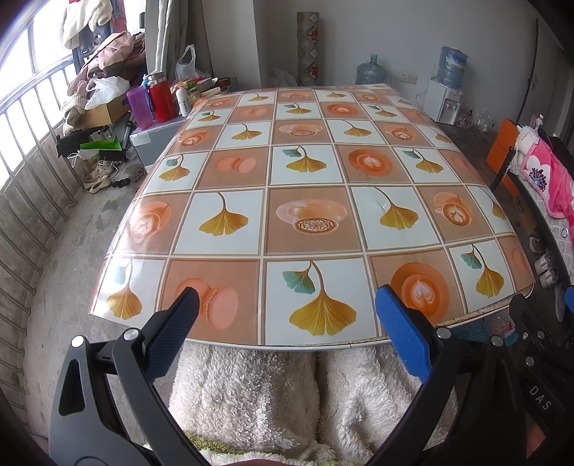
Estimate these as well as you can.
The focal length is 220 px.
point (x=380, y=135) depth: 13.9 in
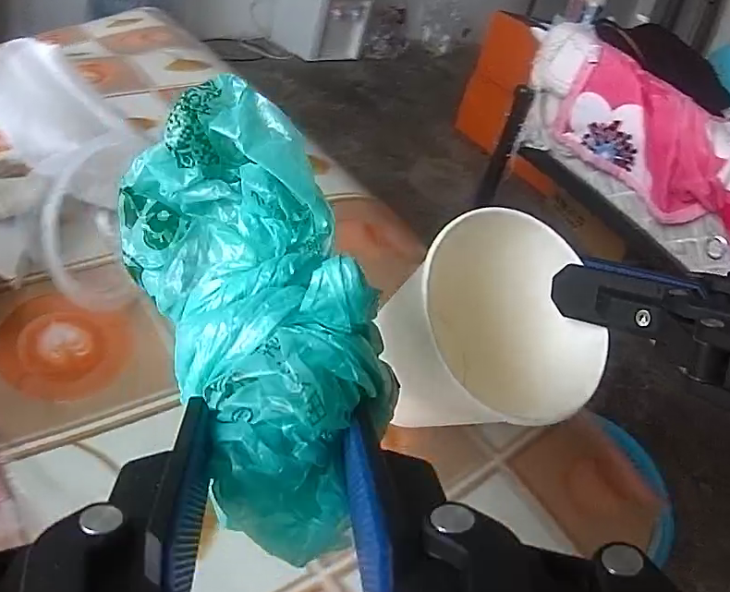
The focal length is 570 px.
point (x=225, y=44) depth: 75.1 in
